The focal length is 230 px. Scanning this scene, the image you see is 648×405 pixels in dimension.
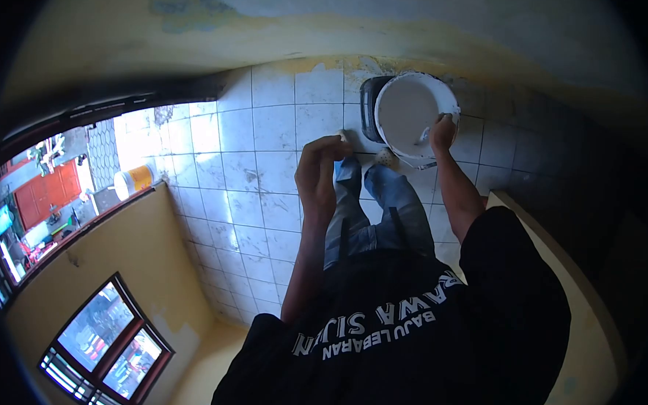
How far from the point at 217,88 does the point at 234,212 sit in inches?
39.54

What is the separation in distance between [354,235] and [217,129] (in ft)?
4.649

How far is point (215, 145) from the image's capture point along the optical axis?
1.579 meters

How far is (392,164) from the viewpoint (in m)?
1.314

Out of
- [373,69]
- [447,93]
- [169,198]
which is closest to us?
[447,93]

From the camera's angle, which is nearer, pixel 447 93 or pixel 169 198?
pixel 447 93

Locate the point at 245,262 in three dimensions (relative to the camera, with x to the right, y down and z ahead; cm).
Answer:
(-74.5, 56.8, 200.0)

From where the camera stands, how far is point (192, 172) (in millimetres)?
1676

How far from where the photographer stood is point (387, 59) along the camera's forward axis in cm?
109.6

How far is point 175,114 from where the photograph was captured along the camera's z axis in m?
1.536

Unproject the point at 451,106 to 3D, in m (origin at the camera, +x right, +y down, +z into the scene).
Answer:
(0.420, -0.318, 0.609)

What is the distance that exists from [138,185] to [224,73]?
146.8 cm

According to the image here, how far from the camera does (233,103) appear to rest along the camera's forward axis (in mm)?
1400

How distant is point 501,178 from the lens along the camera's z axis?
3.968ft

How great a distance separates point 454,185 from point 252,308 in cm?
248.6

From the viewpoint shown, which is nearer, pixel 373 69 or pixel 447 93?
pixel 447 93

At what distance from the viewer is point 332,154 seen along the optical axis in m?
0.355

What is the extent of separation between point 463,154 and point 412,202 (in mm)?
864

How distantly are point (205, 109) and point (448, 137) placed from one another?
1647 millimetres

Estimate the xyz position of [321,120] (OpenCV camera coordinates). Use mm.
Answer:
(-16, -509, 1335)

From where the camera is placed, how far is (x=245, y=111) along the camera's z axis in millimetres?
1408

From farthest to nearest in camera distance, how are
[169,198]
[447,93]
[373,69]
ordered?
[169,198] > [373,69] > [447,93]
